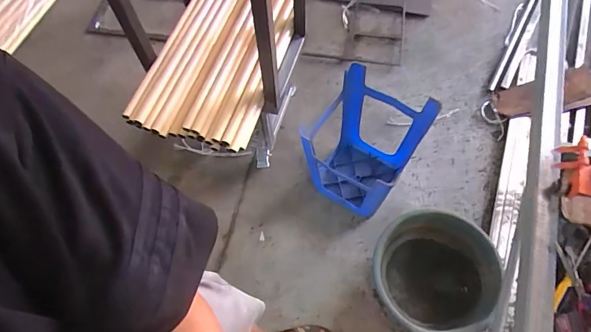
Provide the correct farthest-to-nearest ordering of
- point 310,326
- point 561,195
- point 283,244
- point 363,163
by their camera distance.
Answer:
1. point 363,163
2. point 283,244
3. point 310,326
4. point 561,195

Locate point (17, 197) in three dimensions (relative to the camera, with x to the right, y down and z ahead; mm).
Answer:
(-139, 16, 204)

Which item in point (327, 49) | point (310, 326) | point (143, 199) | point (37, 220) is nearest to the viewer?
point (37, 220)

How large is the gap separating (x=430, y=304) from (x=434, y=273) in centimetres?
10.5

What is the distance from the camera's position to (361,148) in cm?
158.7

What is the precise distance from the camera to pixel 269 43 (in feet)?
3.39

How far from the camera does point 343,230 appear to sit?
4.886ft

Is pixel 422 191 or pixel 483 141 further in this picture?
pixel 483 141

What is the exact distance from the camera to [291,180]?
1.61m

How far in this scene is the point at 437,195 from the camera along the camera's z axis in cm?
157.5

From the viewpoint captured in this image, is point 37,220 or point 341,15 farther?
point 341,15

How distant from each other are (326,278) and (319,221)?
0.686ft

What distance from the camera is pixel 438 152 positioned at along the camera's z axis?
168.2cm

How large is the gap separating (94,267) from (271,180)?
54.70 inches

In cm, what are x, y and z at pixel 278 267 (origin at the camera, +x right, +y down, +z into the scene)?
(-6.2, 37.3, 147.3)

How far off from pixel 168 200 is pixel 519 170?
1.63 meters

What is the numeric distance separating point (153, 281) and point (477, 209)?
4.977ft

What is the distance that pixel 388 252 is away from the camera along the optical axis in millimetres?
1465

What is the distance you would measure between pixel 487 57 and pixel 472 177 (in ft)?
2.73

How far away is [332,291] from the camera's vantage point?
1.43m

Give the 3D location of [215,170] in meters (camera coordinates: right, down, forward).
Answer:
(-0.331, 0.017, 1.678)

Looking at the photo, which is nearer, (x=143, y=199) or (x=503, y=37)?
(x=143, y=199)

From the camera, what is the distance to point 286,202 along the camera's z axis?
157.1cm
